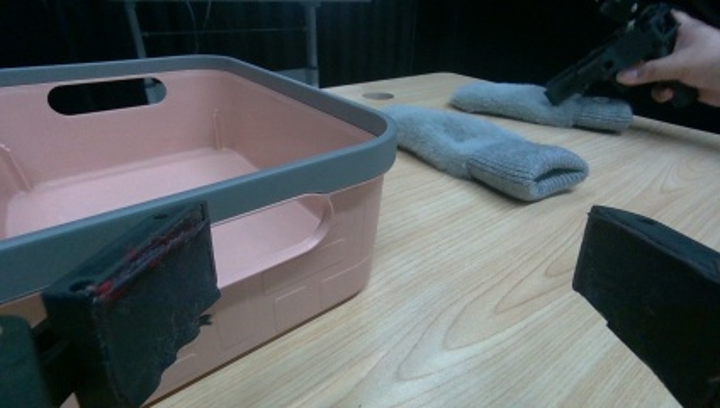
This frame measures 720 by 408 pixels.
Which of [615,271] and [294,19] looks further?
[294,19]

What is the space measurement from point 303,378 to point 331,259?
53mm

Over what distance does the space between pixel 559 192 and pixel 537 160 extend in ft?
0.16

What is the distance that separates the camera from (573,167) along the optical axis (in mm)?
295

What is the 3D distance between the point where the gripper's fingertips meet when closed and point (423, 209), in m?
0.17

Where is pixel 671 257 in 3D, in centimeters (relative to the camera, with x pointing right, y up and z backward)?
(5.5, -0.9, -6.5)

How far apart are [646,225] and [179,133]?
1.185ft

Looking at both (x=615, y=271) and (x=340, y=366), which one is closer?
(x=615, y=271)

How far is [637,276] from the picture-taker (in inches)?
2.86

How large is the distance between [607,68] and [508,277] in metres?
0.34

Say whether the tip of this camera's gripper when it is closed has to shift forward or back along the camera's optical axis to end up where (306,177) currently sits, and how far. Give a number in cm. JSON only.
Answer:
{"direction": "forward", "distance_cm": 2.2}

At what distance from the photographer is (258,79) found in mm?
286

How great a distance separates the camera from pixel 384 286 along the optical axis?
209 millimetres

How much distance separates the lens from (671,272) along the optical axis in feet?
0.21

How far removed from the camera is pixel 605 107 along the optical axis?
44.0cm

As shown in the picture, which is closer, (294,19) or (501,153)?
(501,153)

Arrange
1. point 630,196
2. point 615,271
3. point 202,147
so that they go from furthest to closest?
1. point 202,147
2. point 630,196
3. point 615,271

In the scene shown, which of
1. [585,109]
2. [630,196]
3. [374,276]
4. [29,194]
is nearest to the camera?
[374,276]

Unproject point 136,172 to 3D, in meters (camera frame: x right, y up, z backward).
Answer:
(-0.198, 0.028, -0.325)

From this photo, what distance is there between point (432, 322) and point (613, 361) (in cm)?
8.3

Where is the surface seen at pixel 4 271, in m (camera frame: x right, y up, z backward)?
(-0.087, -0.016, -0.090)

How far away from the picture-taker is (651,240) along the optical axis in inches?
2.73

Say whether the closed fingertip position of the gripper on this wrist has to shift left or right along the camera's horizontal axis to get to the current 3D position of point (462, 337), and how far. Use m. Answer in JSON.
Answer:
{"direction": "right", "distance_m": 0.040}

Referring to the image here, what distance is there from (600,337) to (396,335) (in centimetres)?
10.1

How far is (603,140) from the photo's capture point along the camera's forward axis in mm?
432

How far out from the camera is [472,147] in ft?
1.08

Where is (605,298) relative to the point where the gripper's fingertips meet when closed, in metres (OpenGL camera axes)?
(0.045, -0.014, 0.032)
